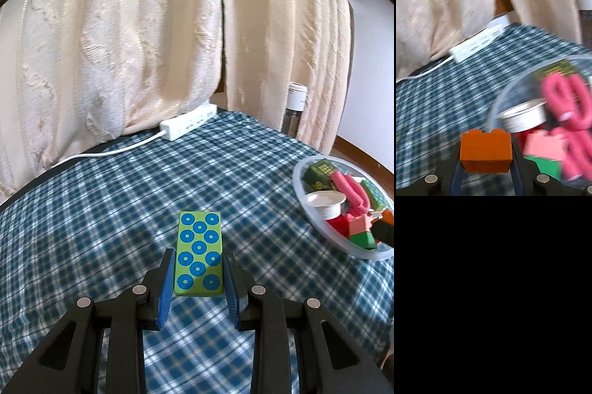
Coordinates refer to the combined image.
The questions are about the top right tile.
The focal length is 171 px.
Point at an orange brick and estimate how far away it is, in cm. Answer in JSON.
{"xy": [485, 151], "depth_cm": 9.8}
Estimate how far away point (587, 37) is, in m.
0.530
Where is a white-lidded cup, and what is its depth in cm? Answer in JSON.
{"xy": [521, 119], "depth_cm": 18.5}
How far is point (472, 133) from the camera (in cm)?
10.6
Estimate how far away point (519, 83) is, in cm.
25.2
